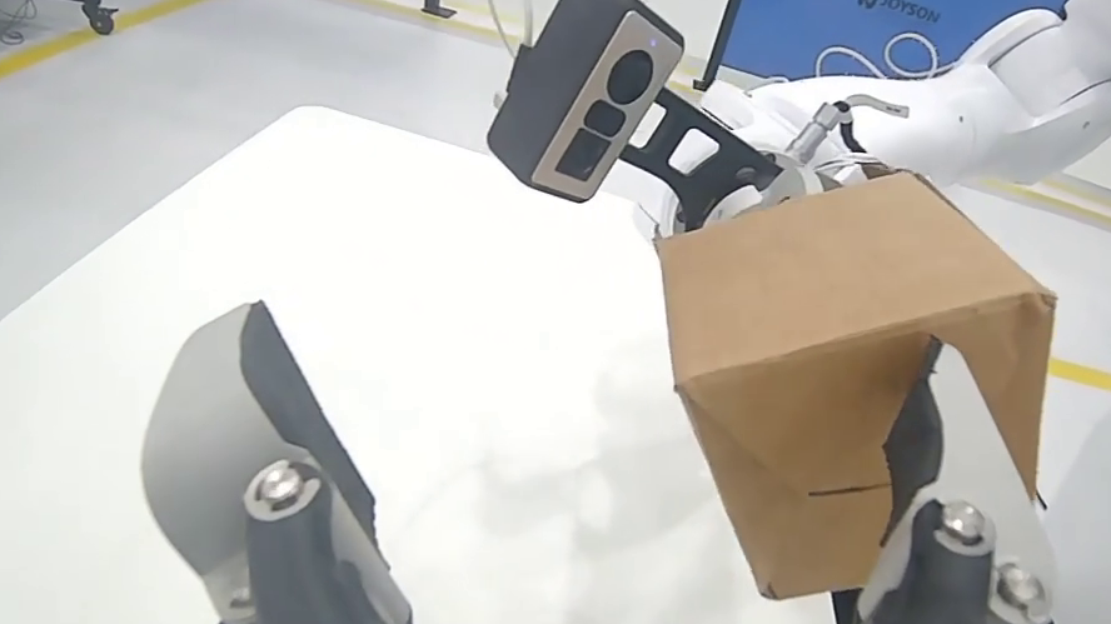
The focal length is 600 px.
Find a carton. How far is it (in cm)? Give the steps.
Position in the image: (848, 324)
Edge pixels: (694, 435), (1055, 311)
Span in pixels = √((1055 - 694)² + (435 - 311)²) = 382 px
Physical span ≈ 8.5 cm
Distance from the camera = focal length × physical span / span in pixels = 600 × 8.5 / 382 = 13.4 cm
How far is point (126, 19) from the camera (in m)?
2.105
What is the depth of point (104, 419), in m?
0.354
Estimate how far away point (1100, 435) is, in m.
0.402
